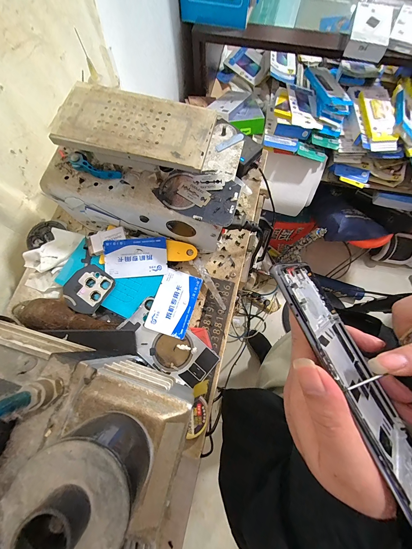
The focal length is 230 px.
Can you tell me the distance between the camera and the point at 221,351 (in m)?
0.31

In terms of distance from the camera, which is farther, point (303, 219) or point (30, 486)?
point (303, 219)

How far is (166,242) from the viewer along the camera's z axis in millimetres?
327

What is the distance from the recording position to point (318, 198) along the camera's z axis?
109.0 cm

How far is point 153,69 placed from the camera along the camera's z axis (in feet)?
2.28

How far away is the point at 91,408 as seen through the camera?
6.22 inches

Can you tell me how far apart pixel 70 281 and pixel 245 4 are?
94.0 cm

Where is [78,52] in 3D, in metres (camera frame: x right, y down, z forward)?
(-0.223, -0.390, 0.403)

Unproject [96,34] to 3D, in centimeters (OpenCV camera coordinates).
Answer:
(-20.7, -45.5, 43.7)

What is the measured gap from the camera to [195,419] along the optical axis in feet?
0.91

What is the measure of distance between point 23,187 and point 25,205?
2.8 cm

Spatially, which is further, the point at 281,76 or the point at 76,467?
the point at 281,76

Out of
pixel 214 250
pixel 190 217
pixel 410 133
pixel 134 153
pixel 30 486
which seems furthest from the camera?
pixel 410 133

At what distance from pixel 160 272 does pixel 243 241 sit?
13.5 cm

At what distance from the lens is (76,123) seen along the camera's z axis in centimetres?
24.8

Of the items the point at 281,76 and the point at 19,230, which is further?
the point at 281,76

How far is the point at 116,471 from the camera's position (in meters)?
0.11

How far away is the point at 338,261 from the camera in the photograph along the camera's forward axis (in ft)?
4.73

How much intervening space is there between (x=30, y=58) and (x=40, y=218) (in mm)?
230

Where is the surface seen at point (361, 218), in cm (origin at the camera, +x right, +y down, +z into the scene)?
(68.1, -24.7, 101.1)

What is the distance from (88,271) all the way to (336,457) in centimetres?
31.8

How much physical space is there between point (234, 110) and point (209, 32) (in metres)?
0.22

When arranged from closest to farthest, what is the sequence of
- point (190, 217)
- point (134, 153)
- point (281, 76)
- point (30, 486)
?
1. point (30, 486)
2. point (134, 153)
3. point (190, 217)
4. point (281, 76)
